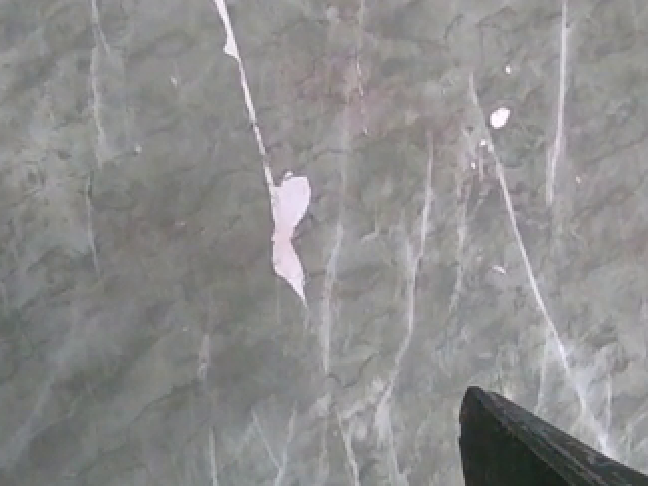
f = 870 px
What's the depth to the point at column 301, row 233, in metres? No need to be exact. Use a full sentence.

The camera is separated from the point at column 301, row 233 by 0.23 metres.

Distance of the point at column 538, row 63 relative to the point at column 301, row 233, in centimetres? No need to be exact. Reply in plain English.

Straight-line distance, the point at column 301, row 233 to the point at column 538, row 63: 10 centimetres.

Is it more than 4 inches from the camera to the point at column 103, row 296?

yep

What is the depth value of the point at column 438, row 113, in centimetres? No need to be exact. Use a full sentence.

Along the camera's viewing axis, the point at column 438, row 113 is 26 centimetres out.

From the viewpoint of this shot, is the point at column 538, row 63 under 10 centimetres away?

nope

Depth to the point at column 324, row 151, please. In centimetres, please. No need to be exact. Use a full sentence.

Relative to the camera, the point at column 324, row 151 sits at a depth of 24 centimetres.

